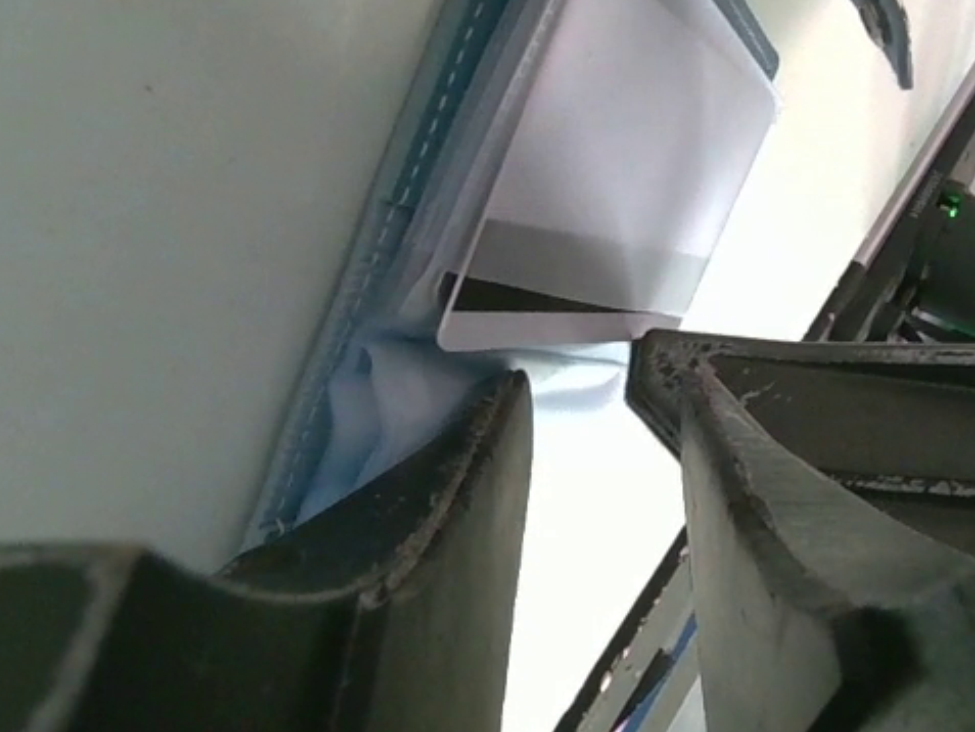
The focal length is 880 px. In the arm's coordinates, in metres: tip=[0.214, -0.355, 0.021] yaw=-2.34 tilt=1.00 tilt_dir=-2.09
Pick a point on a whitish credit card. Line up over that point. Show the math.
Whitish credit card: at (620, 174)
Where the gripper would land: (564, 366)
Error right in the picture ≈ 0.013 m
Error up in the picture ≈ 0.032 m
Picture right, in the arm's axes = (cos(yaw), sin(yaw)) = (cos(-2.34), sin(-2.34)) = (-0.696, -0.718)
Picture up, in the arm's axes = (-sin(yaw), cos(yaw)) = (0.718, -0.696)
Move = error right × picture right + error up × picture up = 0.013 × (-0.696, -0.718) + 0.032 × (0.718, -0.696) = (0.014, -0.032) m
Goal = tip + move = (0.214, -0.355) + (0.014, -0.032) = (0.228, -0.387) m
Length of the move = √(0.014² + (-0.032)²) = 0.035 m
Lined up before moving (within 0.02 m)? 0.035 ≥ 0.02, so no
